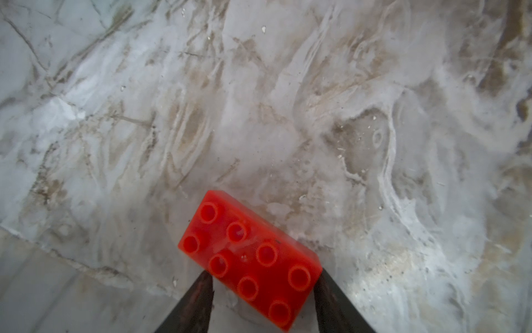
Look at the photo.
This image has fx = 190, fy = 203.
jaw alignment to the red lego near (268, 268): 0.3 cm to the right / 1.7 cm up.
camera range to the red lego: 8.1 cm.
